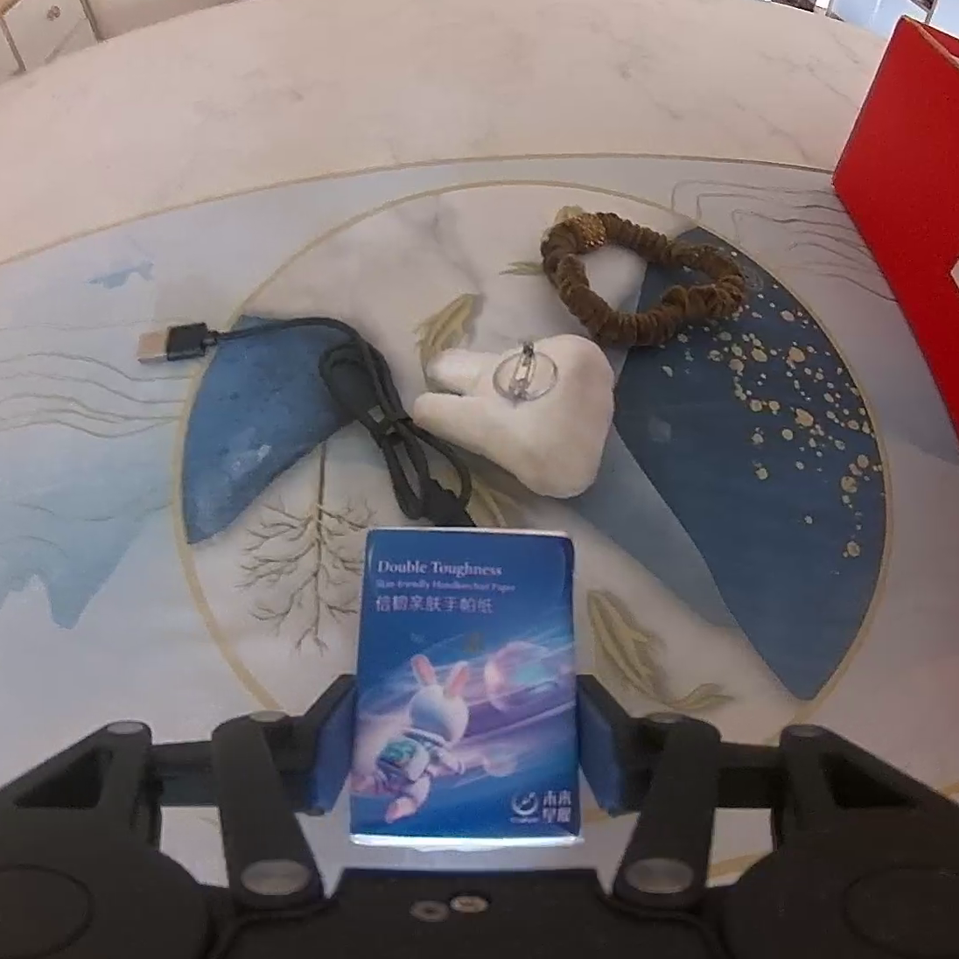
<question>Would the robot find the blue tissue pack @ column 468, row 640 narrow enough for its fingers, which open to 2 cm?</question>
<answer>no</answer>
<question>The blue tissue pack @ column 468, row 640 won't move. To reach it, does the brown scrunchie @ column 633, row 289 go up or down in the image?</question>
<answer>down</answer>
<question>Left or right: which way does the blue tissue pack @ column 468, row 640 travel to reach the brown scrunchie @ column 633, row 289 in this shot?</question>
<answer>right</answer>
